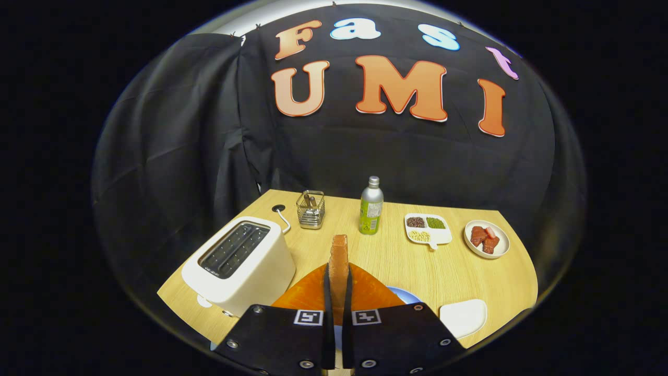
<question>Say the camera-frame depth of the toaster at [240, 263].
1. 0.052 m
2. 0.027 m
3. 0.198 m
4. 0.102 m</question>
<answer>3</answer>
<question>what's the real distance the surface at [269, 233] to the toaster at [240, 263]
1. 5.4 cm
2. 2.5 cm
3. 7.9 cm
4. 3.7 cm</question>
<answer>3</answer>
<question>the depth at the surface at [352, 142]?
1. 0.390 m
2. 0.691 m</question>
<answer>2</answer>
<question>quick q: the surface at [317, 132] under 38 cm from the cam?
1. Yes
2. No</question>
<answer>2</answer>
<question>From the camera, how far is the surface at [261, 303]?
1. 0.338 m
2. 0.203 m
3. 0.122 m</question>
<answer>2</answer>
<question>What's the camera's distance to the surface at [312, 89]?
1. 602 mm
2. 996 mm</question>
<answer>1</answer>
